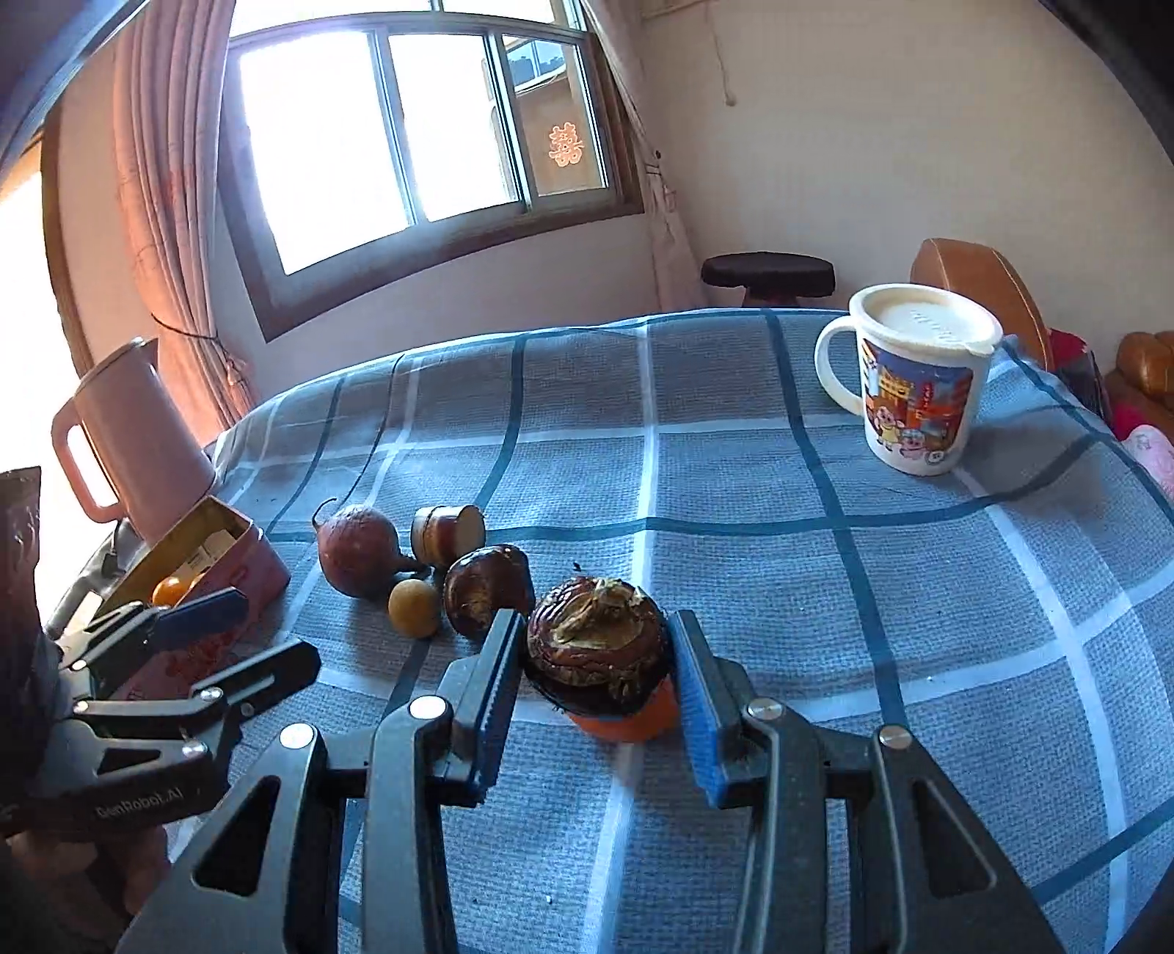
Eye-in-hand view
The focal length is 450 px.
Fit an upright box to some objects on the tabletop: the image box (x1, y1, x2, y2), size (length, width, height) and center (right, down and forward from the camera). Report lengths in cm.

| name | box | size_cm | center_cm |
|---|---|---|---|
| small tan ball | [387, 578, 440, 638] | [2.5, 2.1, 2.0] | [-8.3, 6.4, 19.9] |

